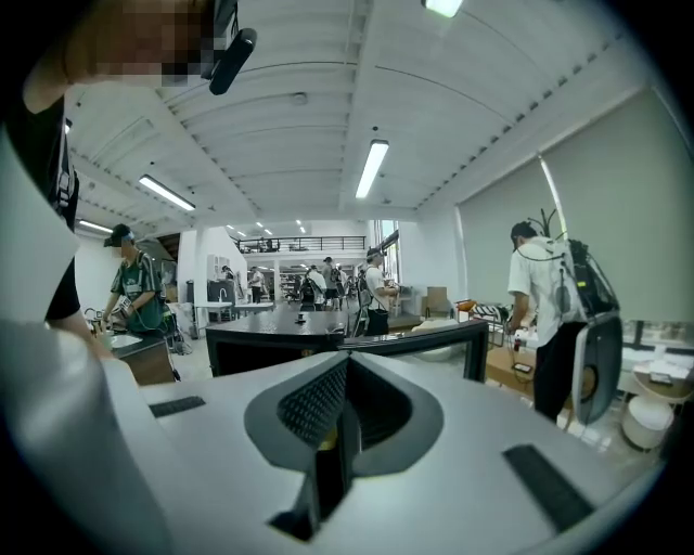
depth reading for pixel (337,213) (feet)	10.8
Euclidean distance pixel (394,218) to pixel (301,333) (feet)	11.6
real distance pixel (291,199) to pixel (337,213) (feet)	3.2
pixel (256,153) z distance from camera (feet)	5.3
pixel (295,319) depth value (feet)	1.6
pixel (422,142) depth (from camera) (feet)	5.3
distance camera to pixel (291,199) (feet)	9.5
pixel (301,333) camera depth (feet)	1.1
